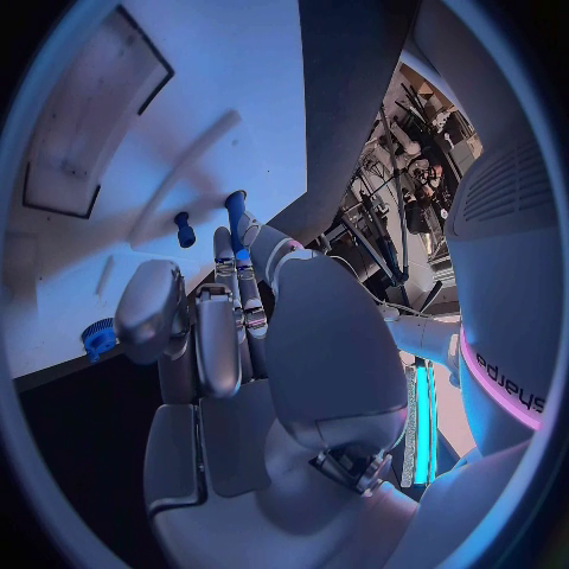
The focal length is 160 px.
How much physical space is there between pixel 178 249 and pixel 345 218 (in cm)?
58.7

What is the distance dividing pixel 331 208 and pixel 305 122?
316 millimetres

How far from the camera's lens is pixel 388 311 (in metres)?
0.421

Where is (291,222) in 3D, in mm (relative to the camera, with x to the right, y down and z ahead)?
(22, -98, 309)

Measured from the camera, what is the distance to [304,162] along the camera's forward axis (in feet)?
0.536

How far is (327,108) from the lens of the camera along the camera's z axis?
108mm

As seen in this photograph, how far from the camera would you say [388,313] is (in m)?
0.416

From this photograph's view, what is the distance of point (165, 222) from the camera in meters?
0.102

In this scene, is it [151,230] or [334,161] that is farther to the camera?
[334,161]

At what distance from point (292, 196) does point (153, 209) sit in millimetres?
177

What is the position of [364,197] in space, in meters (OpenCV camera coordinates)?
(0.368, -0.301, 0.602)

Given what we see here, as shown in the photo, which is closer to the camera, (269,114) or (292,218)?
(269,114)

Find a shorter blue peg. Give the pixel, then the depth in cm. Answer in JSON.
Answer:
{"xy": [184, 229], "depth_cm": 10.5}

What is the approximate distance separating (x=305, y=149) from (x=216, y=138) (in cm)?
10.1

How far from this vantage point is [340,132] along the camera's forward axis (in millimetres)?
147

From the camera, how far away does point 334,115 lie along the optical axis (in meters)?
0.119

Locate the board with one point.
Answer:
[202, 71]

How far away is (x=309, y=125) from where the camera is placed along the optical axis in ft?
0.384

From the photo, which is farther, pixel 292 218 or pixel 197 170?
pixel 292 218

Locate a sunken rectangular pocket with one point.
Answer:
[84, 132]
